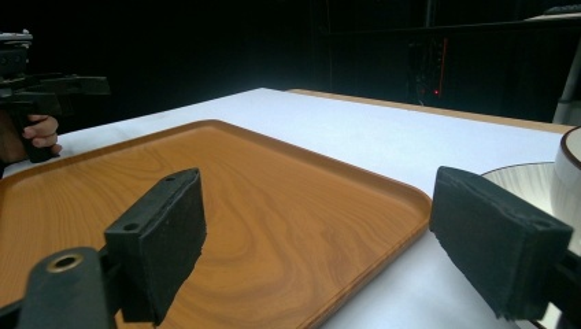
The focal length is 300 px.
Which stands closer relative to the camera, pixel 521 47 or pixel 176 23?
pixel 176 23

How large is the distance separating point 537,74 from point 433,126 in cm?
152.2

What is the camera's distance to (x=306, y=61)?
5.028 feet

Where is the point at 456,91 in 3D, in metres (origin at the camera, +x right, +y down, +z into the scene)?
(1.025, -0.449, 1.819)

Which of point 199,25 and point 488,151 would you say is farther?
point 199,25

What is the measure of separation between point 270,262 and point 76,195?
23.2 cm

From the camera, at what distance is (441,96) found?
6.513 feet

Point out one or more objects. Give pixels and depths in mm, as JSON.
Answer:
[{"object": "plate", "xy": [521, 181], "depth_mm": 201}]

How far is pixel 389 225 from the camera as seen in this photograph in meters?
0.208

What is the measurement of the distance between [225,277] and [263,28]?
1290 millimetres

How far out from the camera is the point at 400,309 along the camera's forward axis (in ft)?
0.498

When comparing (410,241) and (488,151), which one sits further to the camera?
(488,151)

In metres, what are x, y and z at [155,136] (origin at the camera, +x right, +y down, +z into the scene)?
(-0.194, -0.040, 0.429)

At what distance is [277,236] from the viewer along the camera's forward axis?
20.7 centimetres

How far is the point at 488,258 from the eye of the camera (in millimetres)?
75

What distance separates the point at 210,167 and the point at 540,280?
298 millimetres

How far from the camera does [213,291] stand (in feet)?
0.551

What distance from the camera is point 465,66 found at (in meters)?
1.718
